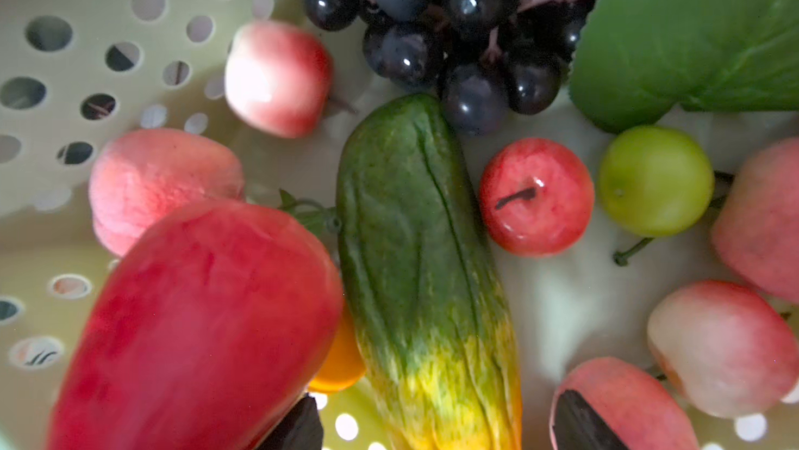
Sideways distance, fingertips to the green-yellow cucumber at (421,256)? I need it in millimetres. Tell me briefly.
4 mm to the left, roughly.

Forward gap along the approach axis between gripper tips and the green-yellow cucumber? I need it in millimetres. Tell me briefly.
Estimated 41 mm.

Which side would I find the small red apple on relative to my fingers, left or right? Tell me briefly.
My answer: right.

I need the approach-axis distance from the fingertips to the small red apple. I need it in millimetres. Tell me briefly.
Looks like 53 mm.

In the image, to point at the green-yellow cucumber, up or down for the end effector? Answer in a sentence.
Shift up.

